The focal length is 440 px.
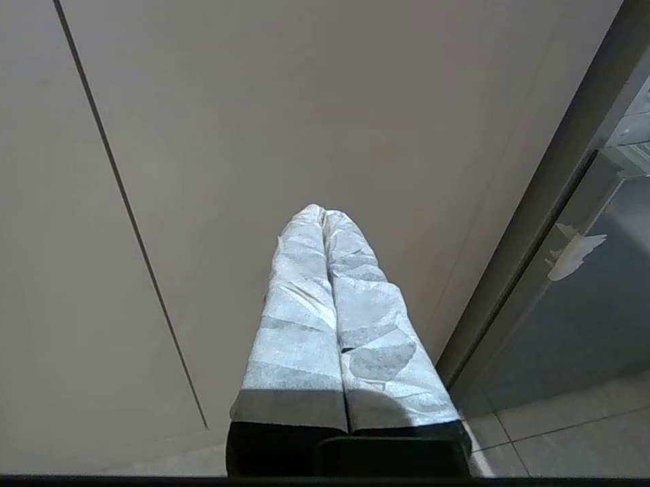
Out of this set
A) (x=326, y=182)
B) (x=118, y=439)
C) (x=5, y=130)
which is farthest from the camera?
(x=118, y=439)

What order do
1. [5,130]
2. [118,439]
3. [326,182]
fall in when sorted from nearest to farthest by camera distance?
[5,130], [326,182], [118,439]

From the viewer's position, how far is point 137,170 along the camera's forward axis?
45.6 centimetres

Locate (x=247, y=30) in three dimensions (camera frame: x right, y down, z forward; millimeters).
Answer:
(-70, -192, 393)

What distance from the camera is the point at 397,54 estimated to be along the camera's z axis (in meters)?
0.452

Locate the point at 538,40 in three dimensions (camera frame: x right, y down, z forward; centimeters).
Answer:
(22.5, -21.5, 48.8)

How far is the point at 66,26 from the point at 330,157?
290 mm

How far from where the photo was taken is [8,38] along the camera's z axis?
0.338 metres

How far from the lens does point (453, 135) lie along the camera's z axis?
21.49 inches

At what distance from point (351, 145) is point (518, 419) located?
2.478ft

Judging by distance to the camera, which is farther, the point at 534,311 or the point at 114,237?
the point at 534,311

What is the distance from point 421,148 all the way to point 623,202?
0.273 metres

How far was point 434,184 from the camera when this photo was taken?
595 mm

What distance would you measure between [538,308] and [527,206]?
0.566ft

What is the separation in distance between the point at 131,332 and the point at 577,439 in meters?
0.887

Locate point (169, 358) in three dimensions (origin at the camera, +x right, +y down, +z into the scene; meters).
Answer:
(-0.259, 0.191, 0.708)

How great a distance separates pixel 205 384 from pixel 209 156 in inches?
19.48

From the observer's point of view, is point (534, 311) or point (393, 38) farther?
point (534, 311)

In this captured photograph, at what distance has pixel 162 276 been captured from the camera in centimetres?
57.5

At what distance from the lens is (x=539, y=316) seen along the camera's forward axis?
74.7cm

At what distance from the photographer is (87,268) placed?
0.529 meters

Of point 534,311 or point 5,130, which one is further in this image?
point 534,311

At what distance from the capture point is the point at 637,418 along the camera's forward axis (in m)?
0.956
